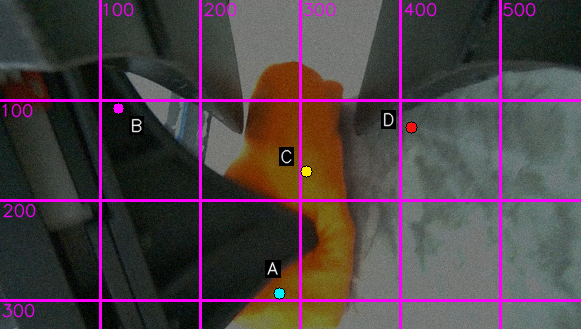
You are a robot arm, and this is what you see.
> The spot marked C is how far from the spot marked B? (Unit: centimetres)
Roughly 7.4 centimetres
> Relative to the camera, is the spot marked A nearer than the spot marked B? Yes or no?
No
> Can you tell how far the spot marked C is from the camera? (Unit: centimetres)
Roughly 12.9 centimetres
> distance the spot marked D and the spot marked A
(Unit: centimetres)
Roughly 9.2 centimetres
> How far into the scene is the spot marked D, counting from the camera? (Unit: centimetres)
Roughly 13.1 centimetres
